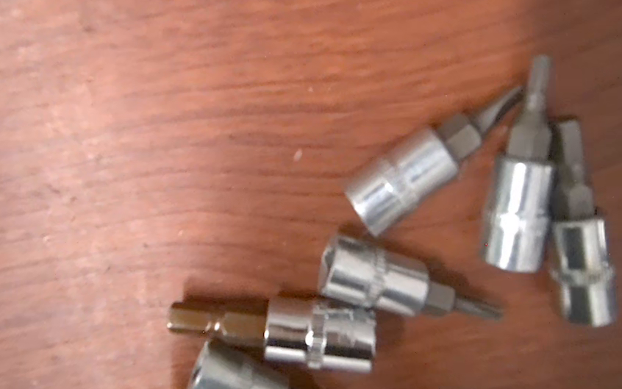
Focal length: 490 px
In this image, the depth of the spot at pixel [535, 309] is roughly 10.0 centimeters.
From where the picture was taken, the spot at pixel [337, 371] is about 10.3 centimeters away.
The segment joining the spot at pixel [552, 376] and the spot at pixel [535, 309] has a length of 1.5 centimeters.
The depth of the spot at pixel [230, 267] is 9.6 centimeters.
